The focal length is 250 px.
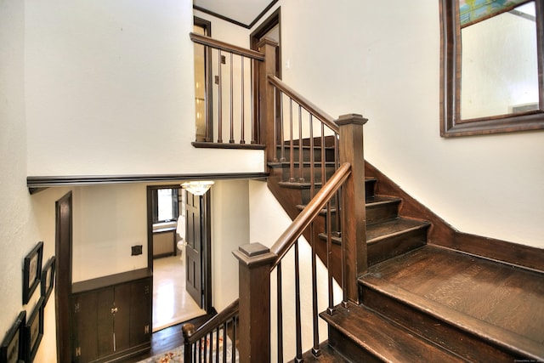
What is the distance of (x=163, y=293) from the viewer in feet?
16.0

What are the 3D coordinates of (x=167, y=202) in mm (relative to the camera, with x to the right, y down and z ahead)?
(-3288, 666, 7773)

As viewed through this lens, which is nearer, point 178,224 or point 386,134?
point 386,134

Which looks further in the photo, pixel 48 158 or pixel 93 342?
pixel 93 342

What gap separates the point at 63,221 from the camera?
2.57 metres

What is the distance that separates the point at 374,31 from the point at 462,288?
2.23 meters

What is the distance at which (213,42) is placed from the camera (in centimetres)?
209

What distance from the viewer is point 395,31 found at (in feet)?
7.14

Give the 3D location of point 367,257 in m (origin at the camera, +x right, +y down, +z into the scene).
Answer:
(0.58, 0.46, 1.51)

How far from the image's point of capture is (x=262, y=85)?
225 cm

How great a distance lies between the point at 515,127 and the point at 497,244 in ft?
2.48

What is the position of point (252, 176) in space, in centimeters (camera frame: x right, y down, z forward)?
(-17, -5, 225)

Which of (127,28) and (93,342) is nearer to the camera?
(127,28)

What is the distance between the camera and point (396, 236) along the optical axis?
5.48 feet

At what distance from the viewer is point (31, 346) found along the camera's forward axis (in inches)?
57.6

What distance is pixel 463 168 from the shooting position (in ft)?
5.92

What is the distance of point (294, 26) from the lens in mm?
3346

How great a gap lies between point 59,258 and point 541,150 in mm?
3923

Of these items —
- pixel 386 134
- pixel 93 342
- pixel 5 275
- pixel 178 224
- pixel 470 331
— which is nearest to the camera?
pixel 470 331

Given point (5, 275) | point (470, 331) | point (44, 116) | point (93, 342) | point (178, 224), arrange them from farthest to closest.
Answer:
point (178, 224), point (93, 342), point (44, 116), point (5, 275), point (470, 331)

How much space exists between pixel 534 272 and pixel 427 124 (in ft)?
3.82

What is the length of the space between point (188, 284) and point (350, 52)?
188 inches

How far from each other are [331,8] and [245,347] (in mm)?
3221
